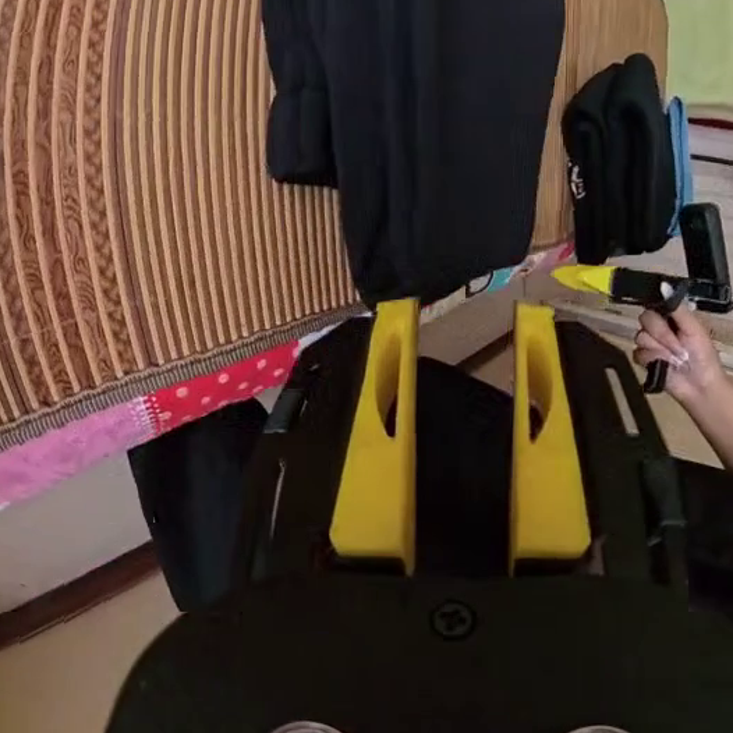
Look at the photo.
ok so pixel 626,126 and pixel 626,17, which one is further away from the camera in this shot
pixel 626,17

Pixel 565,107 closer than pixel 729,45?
yes

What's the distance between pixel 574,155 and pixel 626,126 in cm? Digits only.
9.9

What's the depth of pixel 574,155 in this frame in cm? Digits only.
46.3

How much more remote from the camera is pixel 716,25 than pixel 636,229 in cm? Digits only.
32.0

